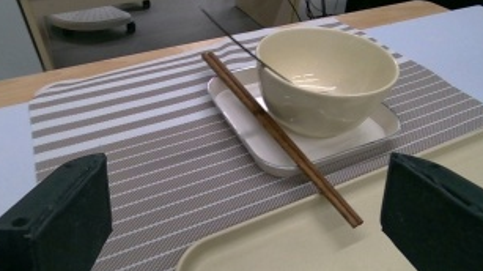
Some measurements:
If the camera pans right, will the cream bowl at (339, 68) drift toward the middle of the frame? Yes.
After spinning the image half a turn, is the striped placemat at (137, 114) on the right-hand side? Yes.
